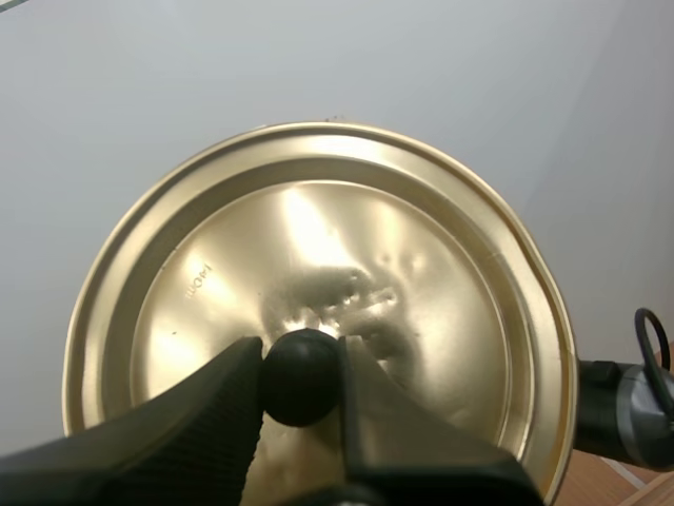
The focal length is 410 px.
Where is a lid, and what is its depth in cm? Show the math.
Pixel: (338, 229)
Endpoints: (96, 262), (570, 329)
Span in the image = sqrt((570 - 96)**2 + (329 - 262)**2) = 479 px
Actual span ~ 16.0 cm
Depth = focal length * actual span / span in the image = 410 * 16.0 / 479 = 13.7 cm
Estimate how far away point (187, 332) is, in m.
0.15
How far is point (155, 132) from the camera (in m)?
0.43
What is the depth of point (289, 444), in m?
0.14
